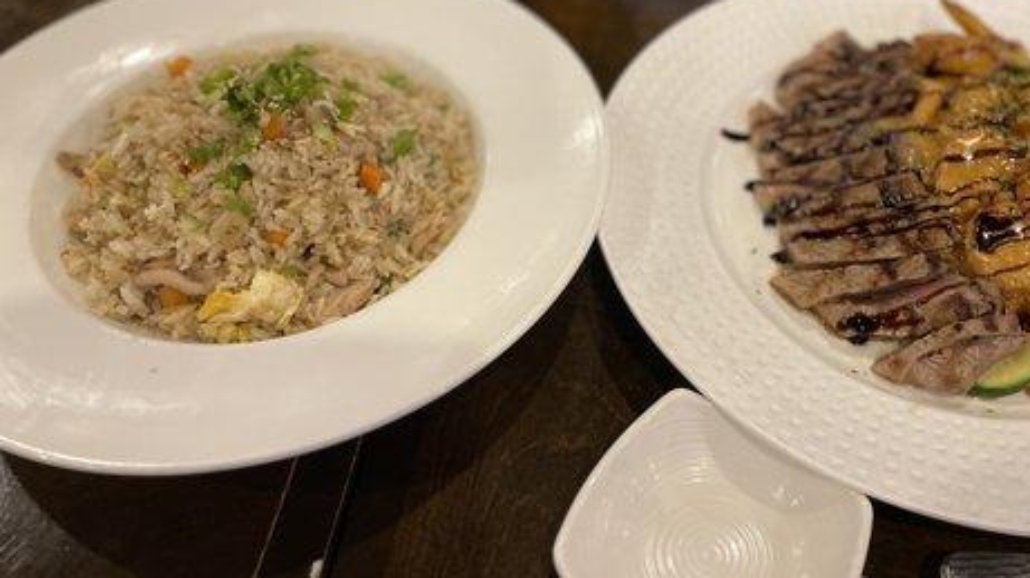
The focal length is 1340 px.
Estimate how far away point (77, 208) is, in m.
0.601
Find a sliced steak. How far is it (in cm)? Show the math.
Position in the image: (854, 277)
Edge pixels: (774, 289), (948, 264)
Size in pixels = sqrt((948 - 774)^2 + (289 - 264)^2) = 176 px
Real size: about 7.9 cm
Distance = focal length * real size / size in pixels = 1340 * 7.9 / 176 = 60.1 cm
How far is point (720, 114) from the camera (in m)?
0.694
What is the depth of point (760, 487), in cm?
54.3
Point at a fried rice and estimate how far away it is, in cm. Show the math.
Position in the image: (264, 193)
Edge pixels: (68, 242), (470, 143)
Size in pixels = sqrt((470 - 68)^2 + (242 - 143)^2) = 414 px
Real size: about 18.4 cm
Distance = focal length * real size / size in pixels = 1340 * 18.4 / 414 = 59.6 cm
